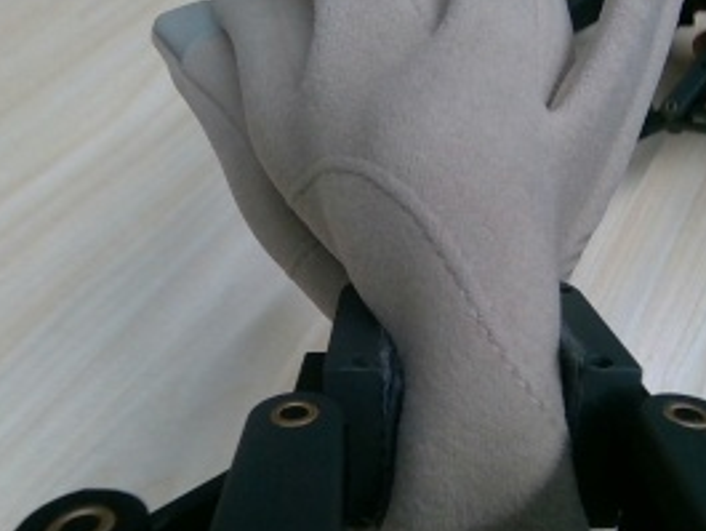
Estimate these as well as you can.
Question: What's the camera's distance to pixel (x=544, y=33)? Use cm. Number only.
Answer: 10.2

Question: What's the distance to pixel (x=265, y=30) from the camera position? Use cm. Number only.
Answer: 11.3

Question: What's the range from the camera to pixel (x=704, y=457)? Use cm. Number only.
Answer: 6.0

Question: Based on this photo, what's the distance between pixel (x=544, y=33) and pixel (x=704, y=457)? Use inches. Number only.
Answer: 3.0

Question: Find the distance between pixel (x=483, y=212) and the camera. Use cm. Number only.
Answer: 8.5

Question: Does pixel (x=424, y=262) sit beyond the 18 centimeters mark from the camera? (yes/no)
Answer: no

